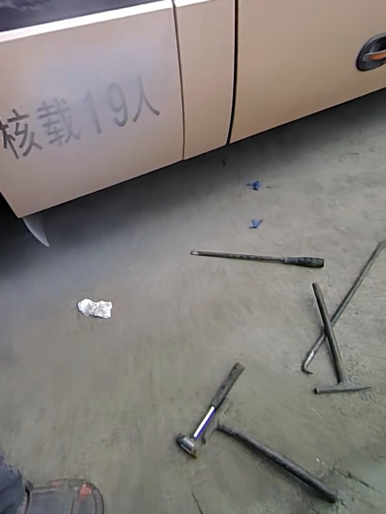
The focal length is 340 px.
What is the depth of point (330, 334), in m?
0.88
